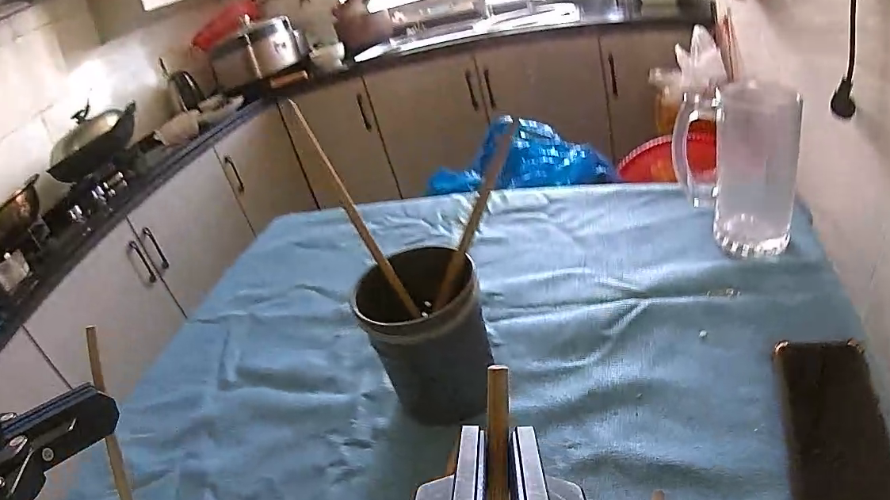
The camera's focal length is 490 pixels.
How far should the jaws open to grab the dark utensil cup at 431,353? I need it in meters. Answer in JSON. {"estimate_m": 0.072}
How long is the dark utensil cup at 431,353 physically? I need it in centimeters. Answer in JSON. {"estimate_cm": 12.4}
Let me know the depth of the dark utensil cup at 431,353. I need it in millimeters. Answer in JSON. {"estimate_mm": 292}
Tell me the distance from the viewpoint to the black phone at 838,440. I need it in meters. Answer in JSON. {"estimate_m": 0.247}
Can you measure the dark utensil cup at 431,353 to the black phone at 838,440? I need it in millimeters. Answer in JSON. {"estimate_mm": 271}
